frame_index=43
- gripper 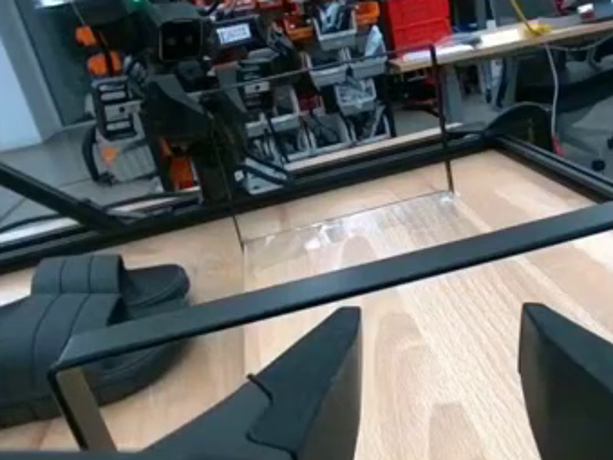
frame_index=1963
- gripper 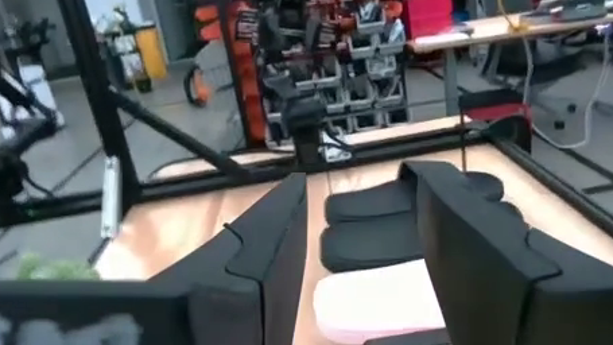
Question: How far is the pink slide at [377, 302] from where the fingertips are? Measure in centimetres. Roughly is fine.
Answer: 33

